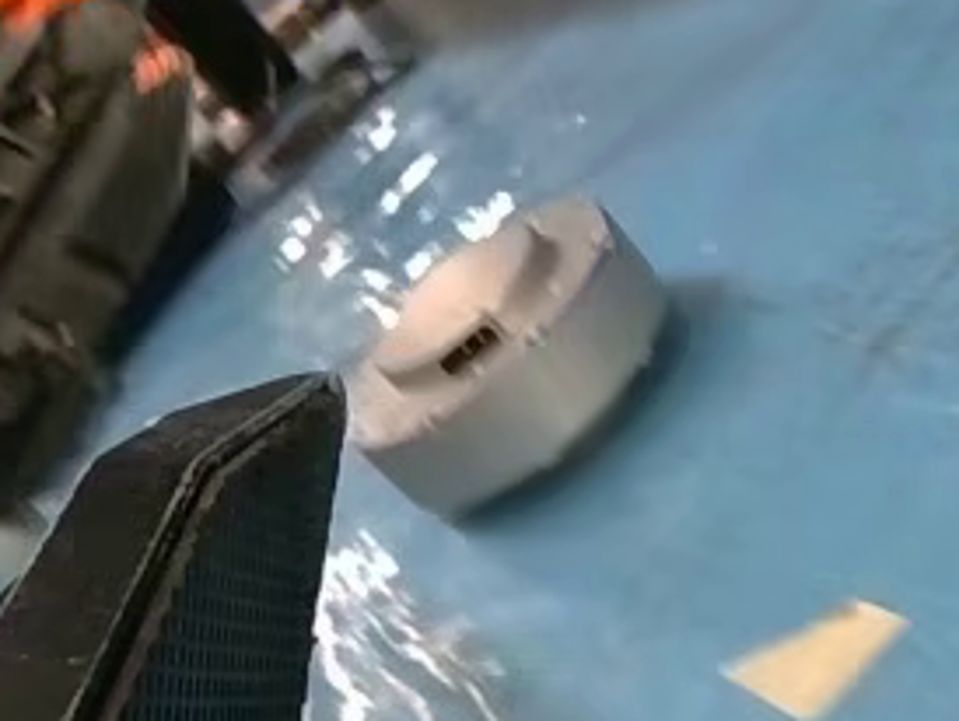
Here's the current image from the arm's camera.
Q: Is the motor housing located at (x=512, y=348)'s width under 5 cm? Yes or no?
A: No.
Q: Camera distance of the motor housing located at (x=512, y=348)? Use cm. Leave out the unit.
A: 36.8
